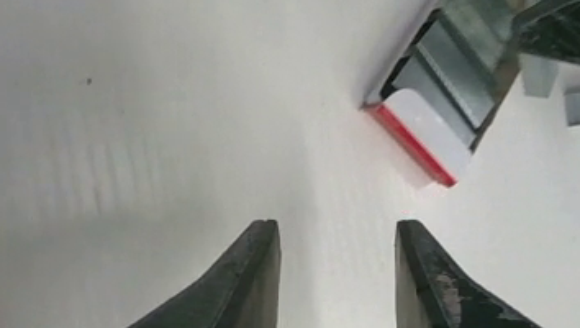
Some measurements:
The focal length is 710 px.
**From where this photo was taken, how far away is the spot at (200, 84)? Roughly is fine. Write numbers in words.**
one hundred eighty-six millimetres

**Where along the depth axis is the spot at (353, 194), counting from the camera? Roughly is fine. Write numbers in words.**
two hundred ten millimetres

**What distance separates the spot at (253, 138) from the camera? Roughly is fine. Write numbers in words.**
one hundred ninety-three millimetres

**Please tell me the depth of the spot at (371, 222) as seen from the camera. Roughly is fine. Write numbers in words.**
two hundred fourteen millimetres

